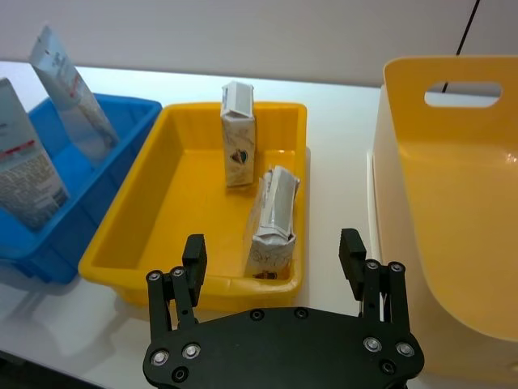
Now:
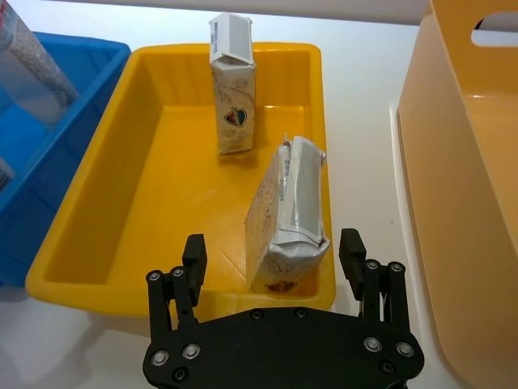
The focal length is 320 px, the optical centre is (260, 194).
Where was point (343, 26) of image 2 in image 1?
[331, 89]
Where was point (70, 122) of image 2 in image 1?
[114, 158]
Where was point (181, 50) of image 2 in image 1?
[200, 107]
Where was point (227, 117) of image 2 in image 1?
[232, 157]
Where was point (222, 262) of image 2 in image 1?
[222, 269]
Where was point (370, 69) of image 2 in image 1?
[351, 123]
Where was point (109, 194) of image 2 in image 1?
[139, 212]
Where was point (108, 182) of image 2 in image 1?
[139, 203]
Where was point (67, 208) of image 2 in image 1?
[110, 218]
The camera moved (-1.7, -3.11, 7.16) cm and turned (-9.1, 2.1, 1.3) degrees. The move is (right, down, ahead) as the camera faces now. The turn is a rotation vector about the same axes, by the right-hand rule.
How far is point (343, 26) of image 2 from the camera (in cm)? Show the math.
Match in image 1: (331, 89)
Lens distortion: small
With the camera's turn undone = (331, 89) rotated by (9.1, -2.1, -1.3) degrees = (320, 29)
Parallax in x = 320 - 343 = -23 px
Pixels from centre = 320 - 260 = 60 px
Depth = (focal length * move right - pixels from centre * move ahead) / parallax = (320 * (-1.7) - 60 * 7.16) / (-23) = (-544 - 429.6) / (-23) = -973.6 / (-23) = 42.3 cm
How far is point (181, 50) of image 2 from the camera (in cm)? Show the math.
Match in image 1: (200, 107)
Lens distortion: small
With the camera's turn undone = (200, 107) rotated by (9.1, -2.1, -1.3) degrees = (181, 50)
Parallax in x = 181 - 181 = 0 px, too small to triangulate
Depth by eye ~ 30.9 cm
